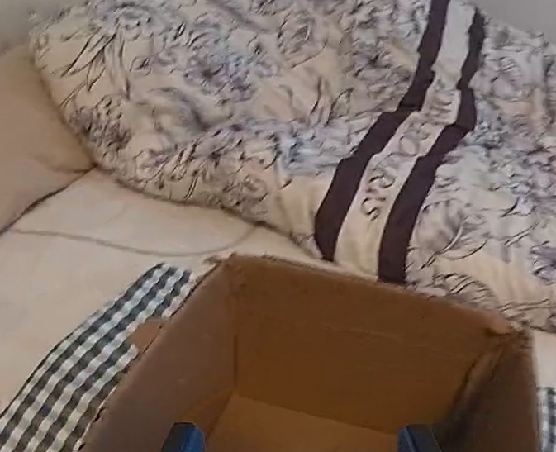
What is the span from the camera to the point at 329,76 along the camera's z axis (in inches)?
31.80

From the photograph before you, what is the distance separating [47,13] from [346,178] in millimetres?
990

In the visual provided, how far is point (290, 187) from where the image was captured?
0.628 meters

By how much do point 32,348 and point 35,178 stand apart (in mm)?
340

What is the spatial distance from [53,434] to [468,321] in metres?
0.337

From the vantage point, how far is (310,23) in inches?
32.17

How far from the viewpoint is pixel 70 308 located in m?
0.522

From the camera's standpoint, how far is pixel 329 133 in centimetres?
71.3

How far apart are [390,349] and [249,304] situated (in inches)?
4.25

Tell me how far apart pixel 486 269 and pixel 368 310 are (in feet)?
0.865

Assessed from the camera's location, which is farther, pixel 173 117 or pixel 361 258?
pixel 173 117

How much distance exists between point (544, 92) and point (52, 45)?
34.17 inches

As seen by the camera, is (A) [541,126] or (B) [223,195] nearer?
(B) [223,195]

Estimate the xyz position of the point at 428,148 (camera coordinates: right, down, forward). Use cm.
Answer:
(21.9, -11.9, 72.6)

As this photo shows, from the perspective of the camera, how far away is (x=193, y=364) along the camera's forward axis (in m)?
0.326

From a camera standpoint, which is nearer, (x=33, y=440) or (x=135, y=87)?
(x=33, y=440)

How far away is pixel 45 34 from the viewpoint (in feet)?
2.551

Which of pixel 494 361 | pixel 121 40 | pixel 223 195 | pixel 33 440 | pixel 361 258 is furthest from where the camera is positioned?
pixel 121 40

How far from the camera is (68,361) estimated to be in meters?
0.423

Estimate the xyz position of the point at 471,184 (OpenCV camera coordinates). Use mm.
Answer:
(262, -62, 661)

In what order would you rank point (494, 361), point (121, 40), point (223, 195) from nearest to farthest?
point (494, 361), point (223, 195), point (121, 40)

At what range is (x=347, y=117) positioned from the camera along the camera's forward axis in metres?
0.765

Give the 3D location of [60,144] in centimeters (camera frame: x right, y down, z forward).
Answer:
(-34.7, -14.1, 76.3)
